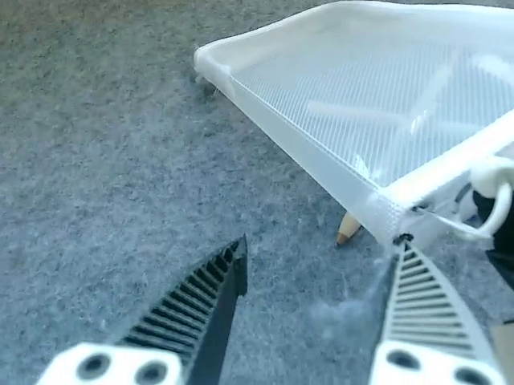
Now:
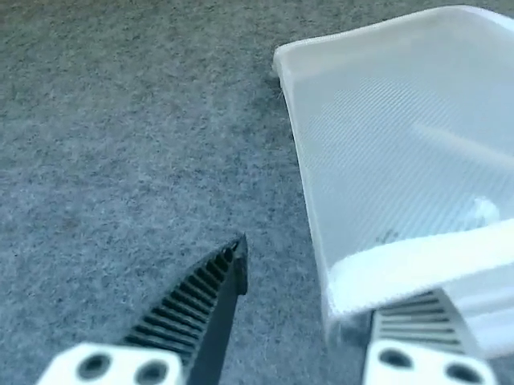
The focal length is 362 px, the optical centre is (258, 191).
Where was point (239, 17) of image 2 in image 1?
[141, 35]
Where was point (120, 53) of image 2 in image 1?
[35, 92]
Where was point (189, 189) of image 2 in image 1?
[123, 203]
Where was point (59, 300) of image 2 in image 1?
[21, 332]
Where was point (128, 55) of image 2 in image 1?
[43, 92]
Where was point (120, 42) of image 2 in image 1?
[32, 81]
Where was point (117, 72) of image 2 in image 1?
[35, 110]
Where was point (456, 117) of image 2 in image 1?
[343, 88]
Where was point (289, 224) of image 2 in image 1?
[218, 213]
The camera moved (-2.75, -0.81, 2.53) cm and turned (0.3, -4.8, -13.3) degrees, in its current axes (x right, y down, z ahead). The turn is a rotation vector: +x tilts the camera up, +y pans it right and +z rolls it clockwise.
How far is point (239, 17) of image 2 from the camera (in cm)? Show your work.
In image 1: (141, 35)
Lens distortion: small
Without the rotation = (141, 35) rotated by (-0.3, 4.8, 13.3) degrees = (211, 21)
Shift in x = 211 − 239 = -28 px
Pixels from centre = 211 − 258 = -47 px
Depth = (focal length × move right − pixels from centre × move ahead) ÷ shift = (362 × (-2.75) − (-47) × 2.53) ÷ (-28) = (-995.5 − (-118.91)) ÷ (-28) = -876.59 ÷ (-28) = 31.3 cm
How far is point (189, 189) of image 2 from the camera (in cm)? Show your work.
In image 1: (123, 203)
Lens distortion: small
Without the rotation = (123, 203) rotated by (-0.3, 4.8, 13.3) degrees = (157, 177)
Shift in x = 157 − 189 = -32 px
Pixels from centre = 157 − 258 = -101 px
Depth = (focal length × move right − pixels from centre × move ahead) ÷ shift = (362 × (-2.75) − (-101) × 2.53) ÷ (-32) = (-995.5 − (-255.53)) ÷ (-32) = -739.97 ÷ (-32) = 23.1 cm
